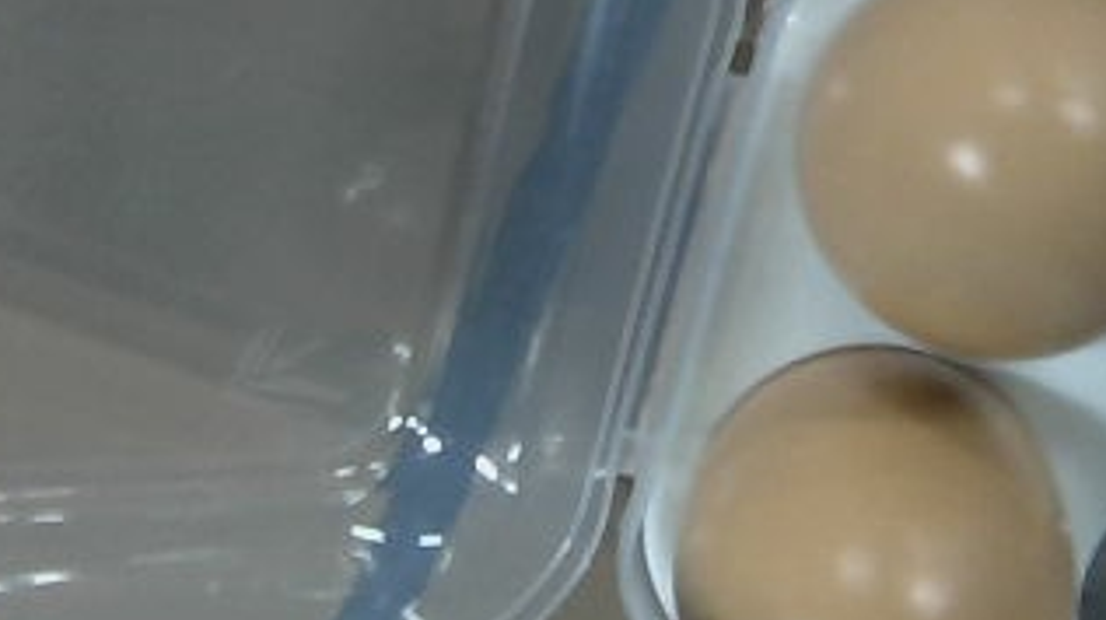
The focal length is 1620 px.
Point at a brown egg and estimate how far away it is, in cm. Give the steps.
Pixel: (876, 558)
Opposite edges: (680, 616), (1064, 539)
Span in the image = √((1064 - 680)² + (616 - 539)²) = 392 px
True span ≈ 3.9 cm
Distance = focal length × true span / span in the image = 1620 × 3.9 / 392 = 16.1 cm
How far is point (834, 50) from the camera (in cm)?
15.9
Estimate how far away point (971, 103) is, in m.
0.146
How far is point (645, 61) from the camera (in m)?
0.191
